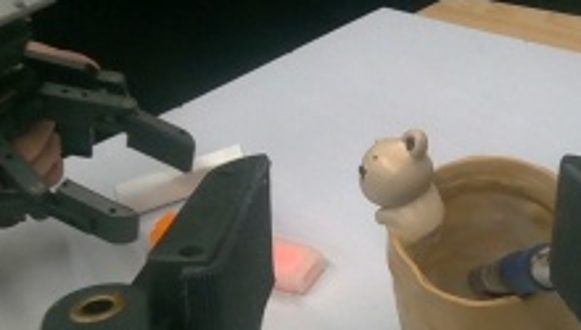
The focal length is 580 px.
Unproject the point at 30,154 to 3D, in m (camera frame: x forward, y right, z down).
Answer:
(0.328, -0.140, -0.006)

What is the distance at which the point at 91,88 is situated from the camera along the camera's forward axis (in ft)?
1.103

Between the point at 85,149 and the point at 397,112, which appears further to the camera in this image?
the point at 397,112

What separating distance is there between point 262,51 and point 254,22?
0.205 feet

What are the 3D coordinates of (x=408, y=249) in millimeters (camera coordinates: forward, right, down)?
(200, 42, 30)

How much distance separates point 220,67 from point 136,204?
799 mm

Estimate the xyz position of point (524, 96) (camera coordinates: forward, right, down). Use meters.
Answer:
(0.398, 0.169, -0.050)

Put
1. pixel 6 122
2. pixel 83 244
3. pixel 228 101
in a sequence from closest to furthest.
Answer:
pixel 6 122 < pixel 83 244 < pixel 228 101

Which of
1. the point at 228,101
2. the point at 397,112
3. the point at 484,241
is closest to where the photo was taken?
the point at 484,241

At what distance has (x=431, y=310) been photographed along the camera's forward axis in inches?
6.95

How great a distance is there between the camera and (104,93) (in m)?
0.335

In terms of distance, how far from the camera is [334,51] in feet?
1.854

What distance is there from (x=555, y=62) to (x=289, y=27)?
87.0 cm

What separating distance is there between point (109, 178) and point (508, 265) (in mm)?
365

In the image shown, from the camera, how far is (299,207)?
0.363 metres

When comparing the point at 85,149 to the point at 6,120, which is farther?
the point at 85,149

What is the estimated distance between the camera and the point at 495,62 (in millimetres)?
455

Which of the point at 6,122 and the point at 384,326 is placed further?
the point at 6,122

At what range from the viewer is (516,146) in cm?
35.1

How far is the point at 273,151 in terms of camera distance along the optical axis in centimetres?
43.0

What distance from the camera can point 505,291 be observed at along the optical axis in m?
0.168

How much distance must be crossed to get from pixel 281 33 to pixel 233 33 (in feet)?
0.388

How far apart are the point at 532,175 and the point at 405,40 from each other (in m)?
0.356
